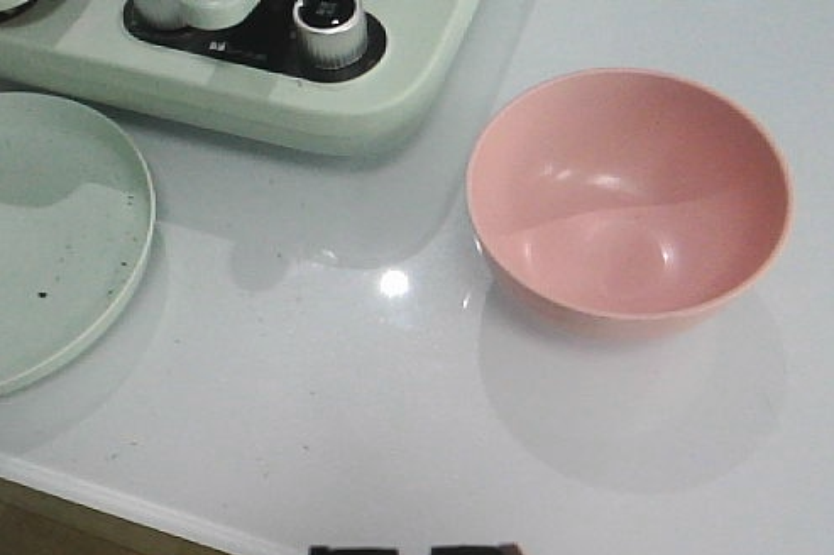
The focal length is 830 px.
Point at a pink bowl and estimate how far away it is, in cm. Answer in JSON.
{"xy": [628, 193], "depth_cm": 39.9}
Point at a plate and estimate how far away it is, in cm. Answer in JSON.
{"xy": [10, 202], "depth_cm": 43.5}
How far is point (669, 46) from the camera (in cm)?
47.0
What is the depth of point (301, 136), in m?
0.398
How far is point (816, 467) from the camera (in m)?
0.351
